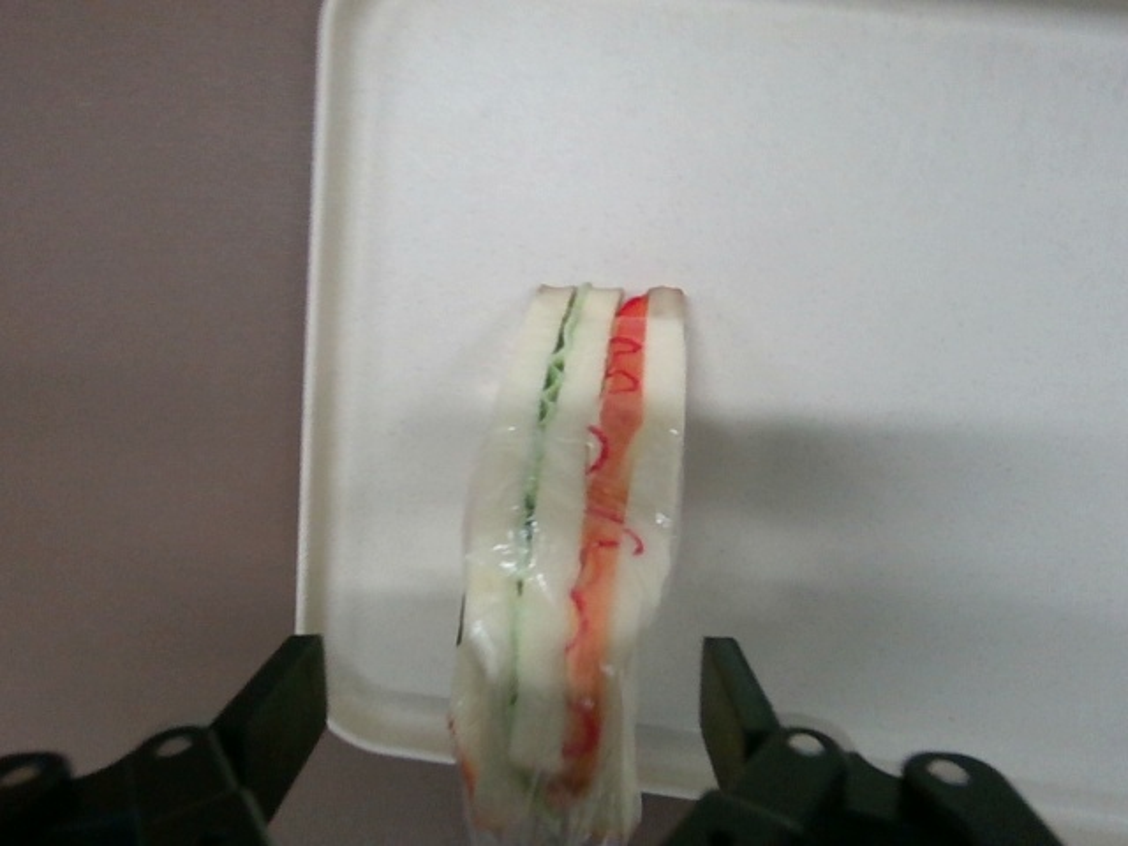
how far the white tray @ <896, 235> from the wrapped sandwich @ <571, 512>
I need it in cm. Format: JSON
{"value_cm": 13}
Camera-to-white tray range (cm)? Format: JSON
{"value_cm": 21}
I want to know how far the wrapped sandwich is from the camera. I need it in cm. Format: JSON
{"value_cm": 16}
